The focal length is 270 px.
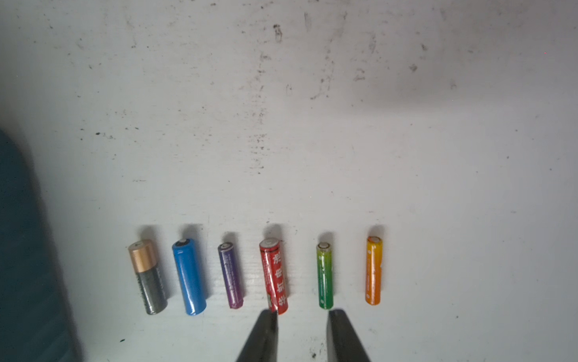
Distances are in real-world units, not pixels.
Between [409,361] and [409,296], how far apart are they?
0.176 feet

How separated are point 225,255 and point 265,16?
13.9 centimetres

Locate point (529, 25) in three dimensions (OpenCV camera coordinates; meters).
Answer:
(0.133, -0.080, 0.142)

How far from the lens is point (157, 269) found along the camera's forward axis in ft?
0.621

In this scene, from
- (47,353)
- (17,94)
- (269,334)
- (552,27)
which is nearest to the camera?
(269,334)

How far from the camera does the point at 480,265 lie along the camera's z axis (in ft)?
0.588

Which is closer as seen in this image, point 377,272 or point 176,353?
point 377,272

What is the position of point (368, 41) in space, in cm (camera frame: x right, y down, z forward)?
(4.5, -7.4, 14.8)

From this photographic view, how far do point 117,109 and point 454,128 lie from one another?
20.7 centimetres

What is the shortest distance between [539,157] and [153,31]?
0.241m

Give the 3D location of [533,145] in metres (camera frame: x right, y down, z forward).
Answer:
(0.148, -0.020, 0.157)

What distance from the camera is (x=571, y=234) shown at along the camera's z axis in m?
0.170

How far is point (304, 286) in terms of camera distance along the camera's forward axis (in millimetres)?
191

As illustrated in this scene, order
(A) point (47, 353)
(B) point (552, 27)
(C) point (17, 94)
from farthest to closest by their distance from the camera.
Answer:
(A) point (47, 353)
(C) point (17, 94)
(B) point (552, 27)

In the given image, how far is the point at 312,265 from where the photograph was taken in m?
0.186

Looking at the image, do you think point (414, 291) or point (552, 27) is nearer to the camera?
point (552, 27)

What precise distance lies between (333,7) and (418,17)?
0.155 ft

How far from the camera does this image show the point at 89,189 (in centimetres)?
18.3

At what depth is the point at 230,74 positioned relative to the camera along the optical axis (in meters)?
0.158

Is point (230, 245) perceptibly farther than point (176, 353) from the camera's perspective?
No

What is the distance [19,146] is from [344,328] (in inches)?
8.83

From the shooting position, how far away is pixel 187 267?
0.592ft

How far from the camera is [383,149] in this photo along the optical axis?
0.535ft
